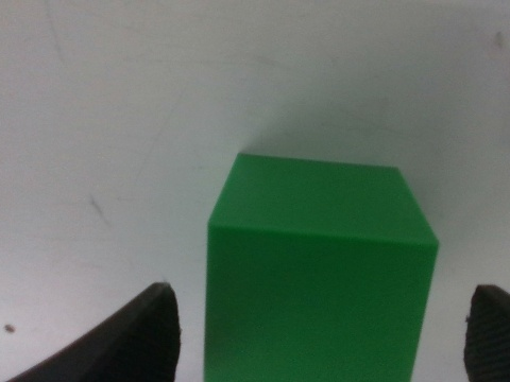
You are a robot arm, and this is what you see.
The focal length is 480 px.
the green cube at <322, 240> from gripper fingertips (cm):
2
